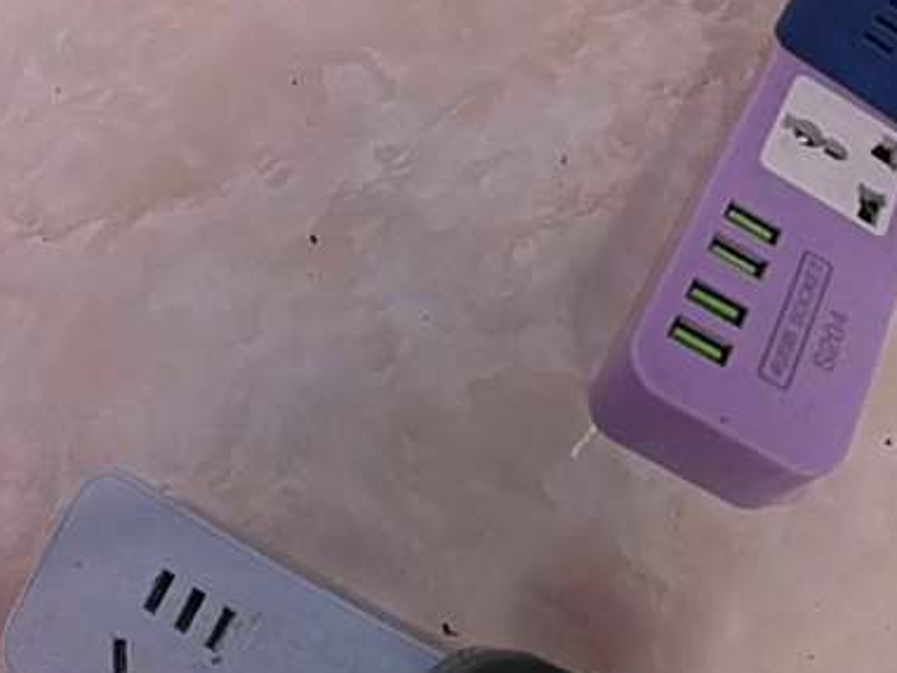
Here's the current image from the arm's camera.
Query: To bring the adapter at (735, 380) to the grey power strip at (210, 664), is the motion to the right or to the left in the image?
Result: Left.
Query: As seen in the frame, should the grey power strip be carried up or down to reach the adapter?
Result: Up.
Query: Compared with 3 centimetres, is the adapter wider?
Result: Yes.
